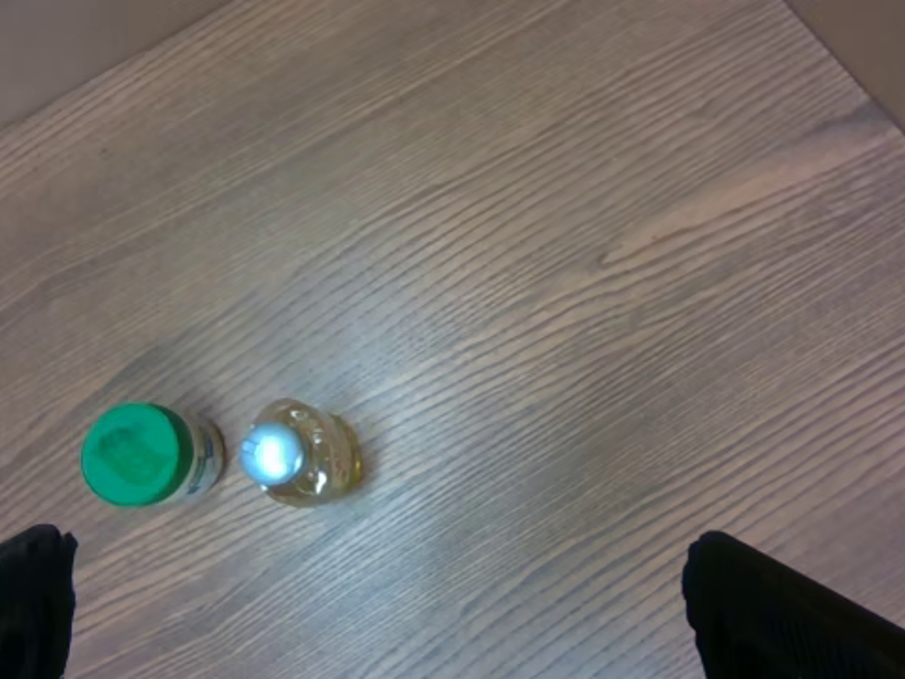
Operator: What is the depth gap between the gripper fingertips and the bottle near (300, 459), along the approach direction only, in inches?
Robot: 9.2 inches.
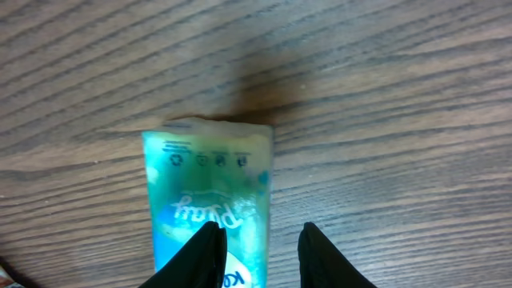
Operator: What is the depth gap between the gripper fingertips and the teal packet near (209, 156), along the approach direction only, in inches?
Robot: 0.5 inches.
